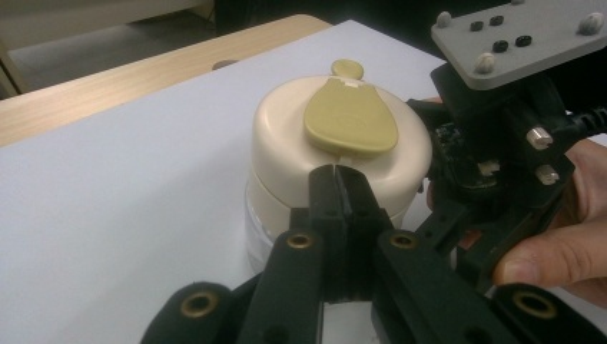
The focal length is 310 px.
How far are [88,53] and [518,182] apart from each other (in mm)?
1926

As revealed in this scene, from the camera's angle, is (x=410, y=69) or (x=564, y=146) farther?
(x=410, y=69)

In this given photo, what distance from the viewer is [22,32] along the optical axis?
109.0cm

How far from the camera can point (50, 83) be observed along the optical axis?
1.339m

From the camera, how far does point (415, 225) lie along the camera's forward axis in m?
0.244

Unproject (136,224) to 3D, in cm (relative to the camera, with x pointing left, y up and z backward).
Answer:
(11.6, -3.6, -21.4)

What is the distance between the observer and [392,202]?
0.322ft

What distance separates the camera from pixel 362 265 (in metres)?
0.079

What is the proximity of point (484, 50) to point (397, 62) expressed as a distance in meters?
0.366

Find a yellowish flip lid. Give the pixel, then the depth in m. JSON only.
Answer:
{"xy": [351, 122], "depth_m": 0.095}

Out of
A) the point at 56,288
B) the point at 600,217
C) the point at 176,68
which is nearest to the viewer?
the point at 600,217

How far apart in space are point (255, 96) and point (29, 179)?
205mm

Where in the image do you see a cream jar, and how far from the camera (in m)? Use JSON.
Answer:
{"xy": [287, 165], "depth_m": 0.095}

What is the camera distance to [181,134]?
0.923ft

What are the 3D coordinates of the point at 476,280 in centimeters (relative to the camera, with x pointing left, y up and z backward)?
(-6.1, -3.8, -10.9)

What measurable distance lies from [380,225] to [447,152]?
3.30 inches

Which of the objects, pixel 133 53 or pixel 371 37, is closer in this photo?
pixel 371 37

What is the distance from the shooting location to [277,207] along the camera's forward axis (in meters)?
0.110

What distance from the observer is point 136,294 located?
7.20 inches
